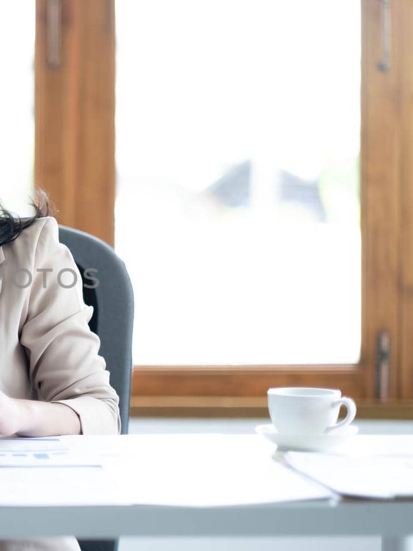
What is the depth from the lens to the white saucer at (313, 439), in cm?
256.4
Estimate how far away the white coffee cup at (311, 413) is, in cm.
256.9
